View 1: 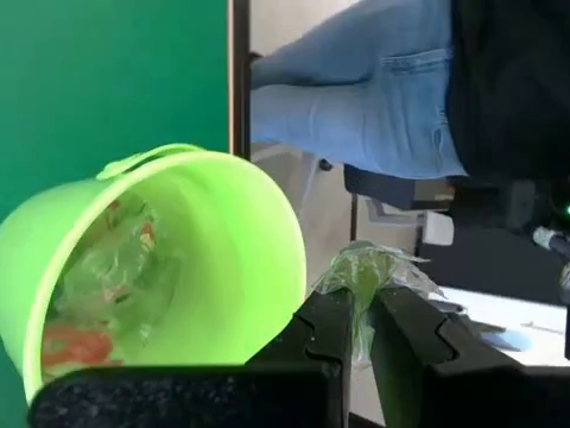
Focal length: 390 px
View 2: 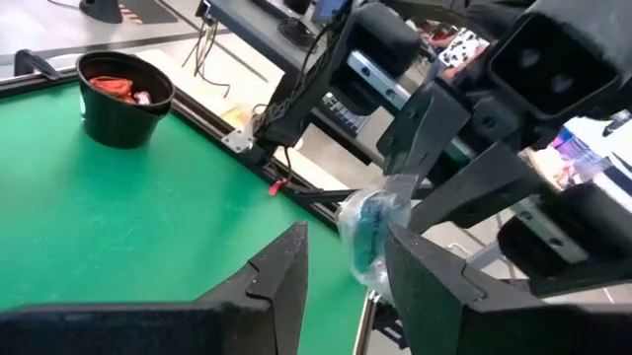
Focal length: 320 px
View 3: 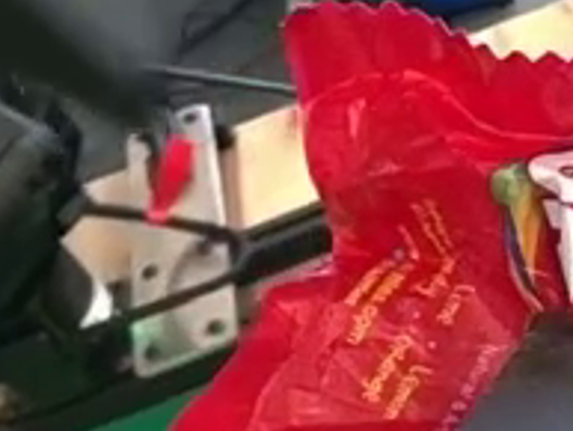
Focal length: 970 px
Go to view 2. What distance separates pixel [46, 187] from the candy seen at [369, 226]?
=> about 0.526m
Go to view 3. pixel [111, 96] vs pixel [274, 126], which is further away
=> pixel [274, 126]
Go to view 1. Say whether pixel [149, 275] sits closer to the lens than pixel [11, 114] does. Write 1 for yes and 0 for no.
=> 0
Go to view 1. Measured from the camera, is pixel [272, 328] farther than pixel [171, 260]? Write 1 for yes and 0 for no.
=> 0
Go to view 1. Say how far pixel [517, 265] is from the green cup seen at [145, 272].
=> about 2.743m
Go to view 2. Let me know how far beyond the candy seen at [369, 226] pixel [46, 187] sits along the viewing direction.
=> about 0.324m
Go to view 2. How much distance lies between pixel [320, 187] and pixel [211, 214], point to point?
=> about 0.303m
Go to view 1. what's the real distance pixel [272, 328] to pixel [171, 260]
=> about 0.099m
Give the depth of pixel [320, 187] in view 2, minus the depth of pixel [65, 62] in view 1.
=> 0.566m
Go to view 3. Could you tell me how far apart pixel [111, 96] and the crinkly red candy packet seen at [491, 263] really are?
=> about 0.055m
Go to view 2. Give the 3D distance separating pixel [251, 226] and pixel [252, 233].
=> about 0.016m
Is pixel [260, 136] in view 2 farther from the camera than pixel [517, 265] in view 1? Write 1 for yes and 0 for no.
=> 0
